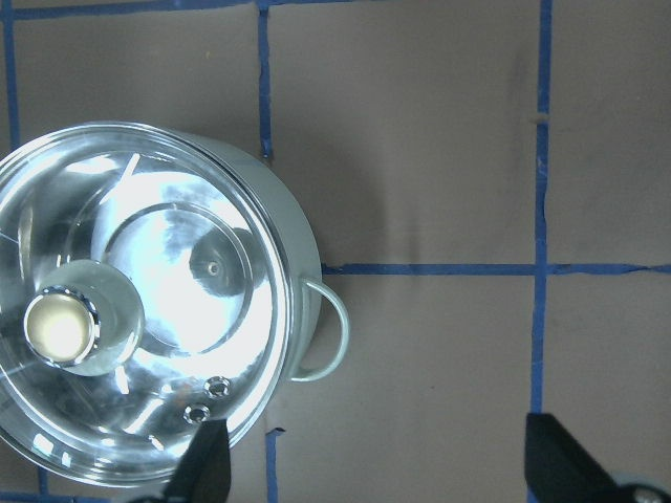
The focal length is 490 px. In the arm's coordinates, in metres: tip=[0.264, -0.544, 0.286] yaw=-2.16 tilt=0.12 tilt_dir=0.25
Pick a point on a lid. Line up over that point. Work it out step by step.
Lid: pixel (106, 201)
Spot straight below the gripper: (380, 304)
Offset right in the picture ≈ -0.222 m
Offset up in the picture ≈ 0.097 m
Picture right, in the arm's axes = (cos(yaw), sin(yaw)) = (cos(-2.16), sin(-2.16)) = (-0.556, -0.831)
Picture up, in the arm's axes = (-sin(yaw), cos(yaw)) = (0.831, -0.556)
Move = offset right * picture right + offset up * picture up = -0.222 * (-0.556, -0.831) + 0.097 * (0.831, -0.556) = (0.204, 0.131) m
New position = tip + move = (0.264, -0.544) + (0.204, 0.131) = (0.468, -0.413) m
Distance to move = sqrt(0.204^2 + 0.131^2) = 0.242 m
Lined up already (within 0.02 m)? 0.242 >= 0.02, so no
